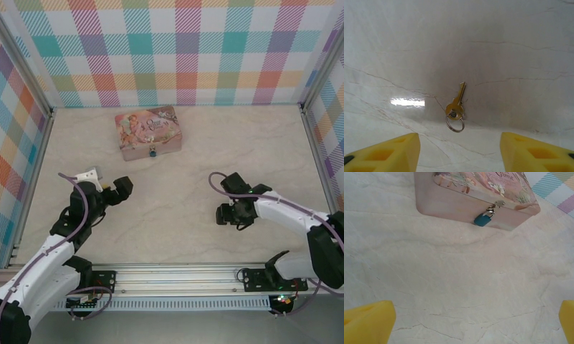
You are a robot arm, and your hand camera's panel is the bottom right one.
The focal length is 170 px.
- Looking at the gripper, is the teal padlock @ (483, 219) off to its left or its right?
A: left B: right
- B
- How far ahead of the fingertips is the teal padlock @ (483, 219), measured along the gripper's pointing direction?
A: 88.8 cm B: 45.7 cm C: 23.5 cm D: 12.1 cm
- C
